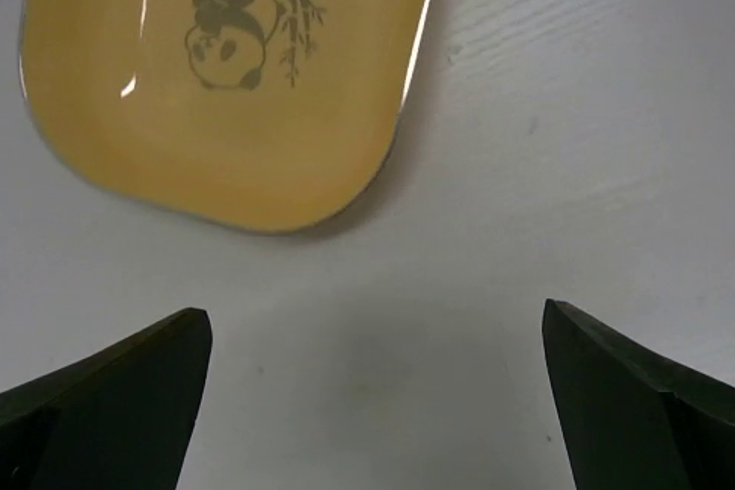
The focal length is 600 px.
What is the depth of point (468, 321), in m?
0.239
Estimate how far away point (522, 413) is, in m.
0.241
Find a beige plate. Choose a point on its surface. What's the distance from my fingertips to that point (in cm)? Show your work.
Where the fingertips would meet: pixel (376, 318), depth ~ 14.9 cm
Beige plate: pixel (221, 33), depth ~ 23.5 cm
Ahead = object depth - fingertip depth = 23.5 - 14.9 = 8.6 cm
Right of the fingertips ~ -6.4 cm
Down from the fingertips ~ -10.1 cm
Total distance = sqrt(ahead**2 + right**2 + down**2) = sqrt(8.6**2 + (-6.4)**2 + (-10.1)**2) = 14.7 cm
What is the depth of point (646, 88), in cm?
21.6
